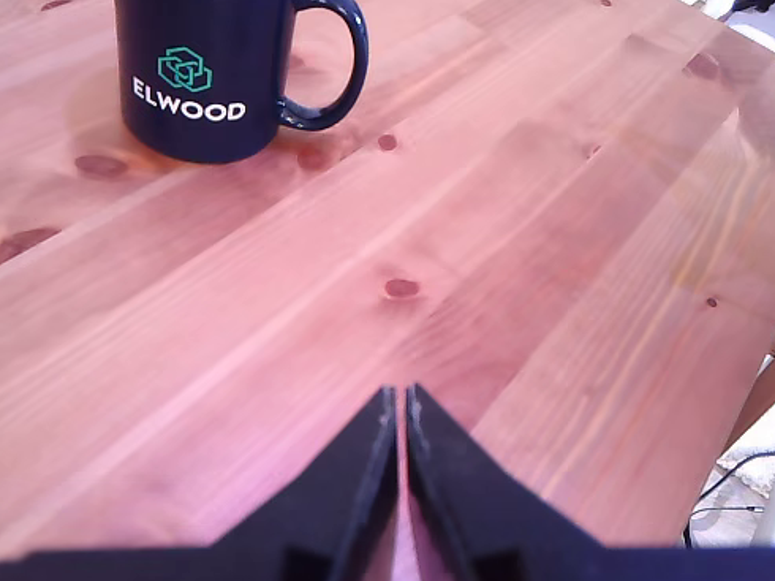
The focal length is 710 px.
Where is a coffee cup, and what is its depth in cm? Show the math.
Location: (211, 30)
Edges: (115, 33), (365, 17)
Apparent size = sqrt((365 - 115)^2 + (33 - 17)^2) = 251 px
True size: about 11.3 cm
Depth = focal length * true size / apparent size = 710 * 11.3 / 251 = 32.0 cm
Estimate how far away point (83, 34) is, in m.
0.401
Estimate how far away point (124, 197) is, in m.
0.332
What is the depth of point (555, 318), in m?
0.343
